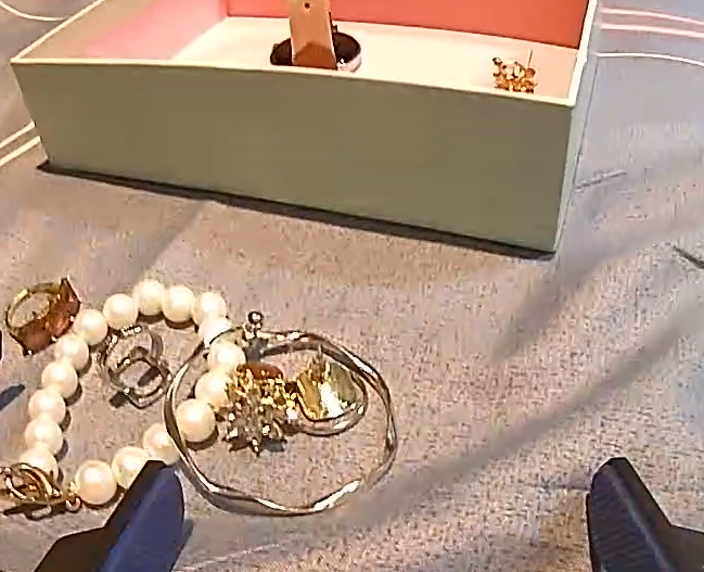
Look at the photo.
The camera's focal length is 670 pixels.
depth at the point at 183,213 ... 21.5 cm
range to the point at 110,445 ... 15.0 cm
lens-to-point at 670,263 distance ... 16.7 cm
distance camera to the point at 549,249 ... 18.4 cm
deeper of the point at 88,419 and the point at 184,559 ... the point at 88,419
range the point at 110,445 to the point at 127,297 ... 4.7 cm
camera depth of the point at 127,297 ... 18.2 cm
